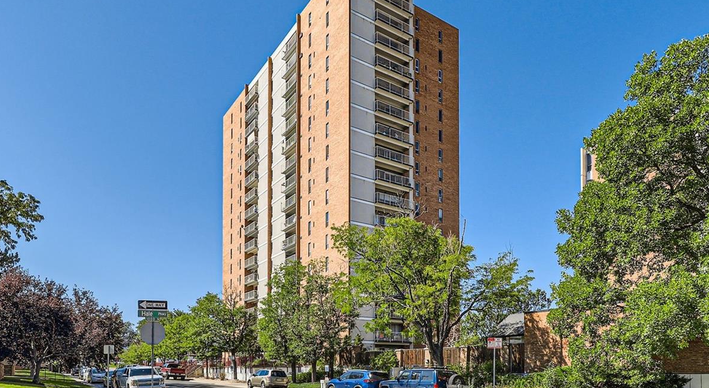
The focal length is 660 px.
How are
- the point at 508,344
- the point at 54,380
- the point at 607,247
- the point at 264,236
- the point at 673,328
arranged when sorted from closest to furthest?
1. the point at 673,328
2. the point at 607,247
3. the point at 508,344
4. the point at 54,380
5. the point at 264,236

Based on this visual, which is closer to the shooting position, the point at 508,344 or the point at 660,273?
the point at 660,273

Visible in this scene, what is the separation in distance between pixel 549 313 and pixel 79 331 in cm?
3617

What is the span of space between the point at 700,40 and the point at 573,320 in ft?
39.8

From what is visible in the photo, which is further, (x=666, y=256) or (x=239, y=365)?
(x=239, y=365)

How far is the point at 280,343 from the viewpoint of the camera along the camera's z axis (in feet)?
160

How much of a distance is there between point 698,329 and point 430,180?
46856mm

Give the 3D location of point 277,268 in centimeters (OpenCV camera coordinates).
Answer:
(-673, 650, 5762)

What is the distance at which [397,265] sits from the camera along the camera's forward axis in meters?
39.0

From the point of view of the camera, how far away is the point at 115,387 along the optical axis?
4233 cm

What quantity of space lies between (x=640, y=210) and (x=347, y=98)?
4041cm

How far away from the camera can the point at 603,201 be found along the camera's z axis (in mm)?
26290

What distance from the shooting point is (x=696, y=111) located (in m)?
24.1

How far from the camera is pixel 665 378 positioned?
27.9m

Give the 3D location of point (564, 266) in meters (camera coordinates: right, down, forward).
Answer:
(8.70, 2.99, 27.45)

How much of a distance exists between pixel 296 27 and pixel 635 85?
53.5 meters

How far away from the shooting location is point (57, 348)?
4542 cm

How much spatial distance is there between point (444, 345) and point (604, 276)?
63.9ft

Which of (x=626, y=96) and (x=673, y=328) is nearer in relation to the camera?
(x=673, y=328)

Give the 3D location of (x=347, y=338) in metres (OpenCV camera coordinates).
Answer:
(-0.55, 10.68, 49.16)

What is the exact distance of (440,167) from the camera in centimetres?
6945

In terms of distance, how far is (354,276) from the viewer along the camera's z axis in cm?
4073

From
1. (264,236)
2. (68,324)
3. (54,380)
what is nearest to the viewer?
(68,324)
